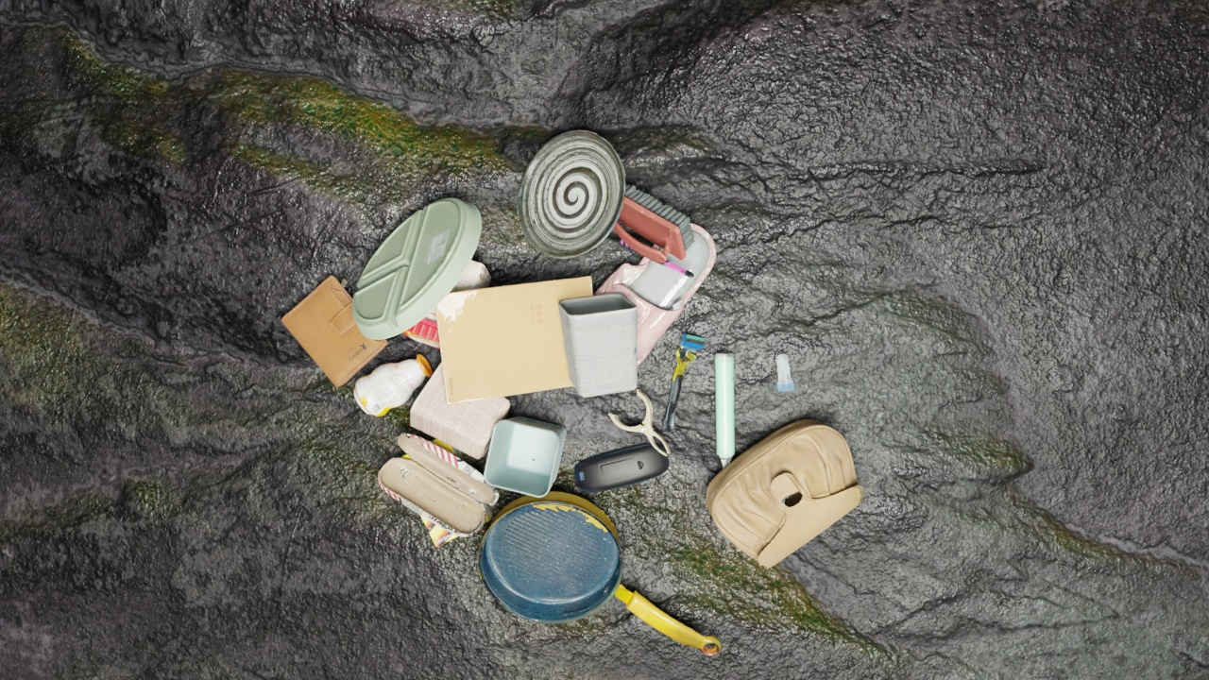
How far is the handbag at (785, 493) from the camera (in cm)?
115.7
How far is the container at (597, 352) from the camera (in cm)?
113.4
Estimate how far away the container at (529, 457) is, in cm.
119.0
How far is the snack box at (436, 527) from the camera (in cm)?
124.4
